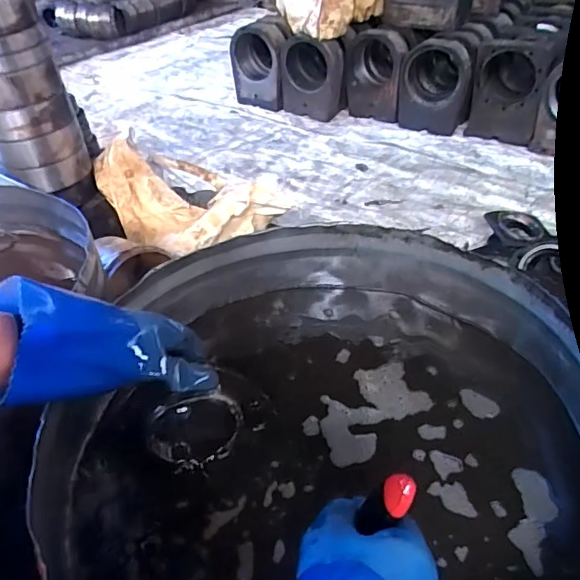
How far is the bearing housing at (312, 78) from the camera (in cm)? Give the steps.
Opposite edges: (314, 38), (314, 119)
Real span ~ 26.1 cm
Span in pixels = 119 - 38 = 81 px
Focal length ~ 520 px
Depth = focal length * real span / span in pixels = 520 * 26.1 / 81 = 167.6 cm
